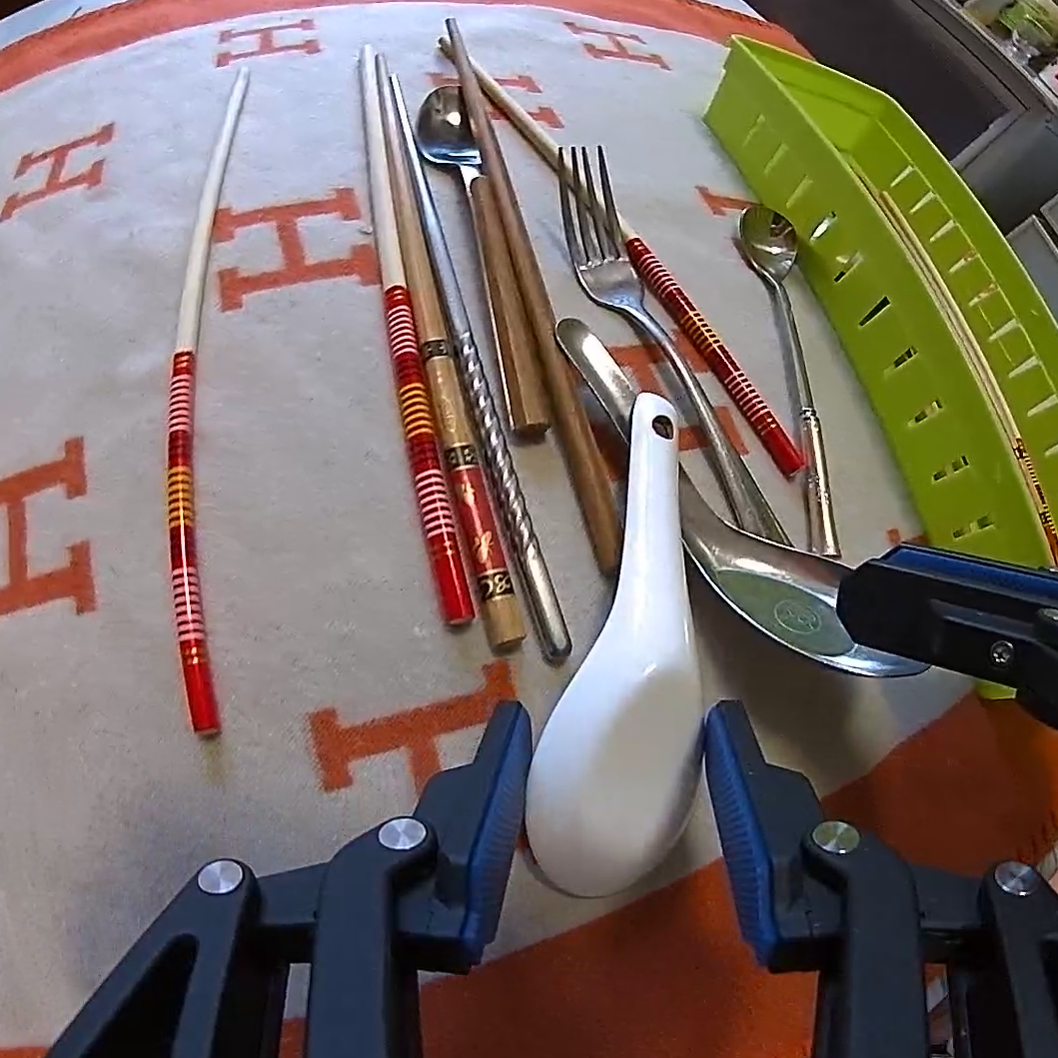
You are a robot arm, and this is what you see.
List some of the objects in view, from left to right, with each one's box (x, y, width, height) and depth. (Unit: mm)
- red and white chopstick: [360, 45, 115, 580]; 131 mm
- brown wooden chopstick: [446, 19, 174, 555]; 148 mm
- red and white chopstick: [473, 64, 332, 414]; 174 mm
- metal soup spoon: [556, 319, 372, 358]; 147 mm
- silver fork: [557, 147, 232, 398]; 174 mm
- metal soup spoon: [736, 204, 105, 354]; 199 mm

